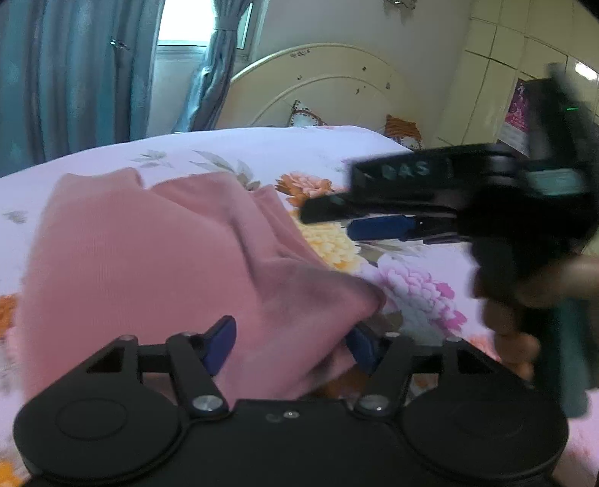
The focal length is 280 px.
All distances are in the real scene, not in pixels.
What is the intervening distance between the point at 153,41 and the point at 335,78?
3.426 ft

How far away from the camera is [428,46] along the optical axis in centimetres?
168.9

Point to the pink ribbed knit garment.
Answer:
(146, 271)

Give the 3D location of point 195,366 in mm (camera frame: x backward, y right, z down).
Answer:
(-75, -31, 37)

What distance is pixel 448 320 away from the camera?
0.736 ft

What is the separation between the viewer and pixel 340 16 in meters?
1.252

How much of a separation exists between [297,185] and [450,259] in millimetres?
222

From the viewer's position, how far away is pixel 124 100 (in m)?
0.896

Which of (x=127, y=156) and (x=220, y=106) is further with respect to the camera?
(x=220, y=106)

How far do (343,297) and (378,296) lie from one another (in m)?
0.027

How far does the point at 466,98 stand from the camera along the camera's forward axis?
6.725 ft

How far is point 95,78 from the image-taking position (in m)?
0.777

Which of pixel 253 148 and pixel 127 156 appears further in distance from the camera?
pixel 253 148

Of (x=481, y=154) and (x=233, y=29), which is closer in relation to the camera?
(x=481, y=154)

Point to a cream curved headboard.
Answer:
(318,84)

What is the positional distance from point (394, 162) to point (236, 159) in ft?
1.099

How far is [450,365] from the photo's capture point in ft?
0.239

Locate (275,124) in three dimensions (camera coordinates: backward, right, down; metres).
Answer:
(-1.450, -0.130, -0.650)

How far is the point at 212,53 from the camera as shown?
1.007 m
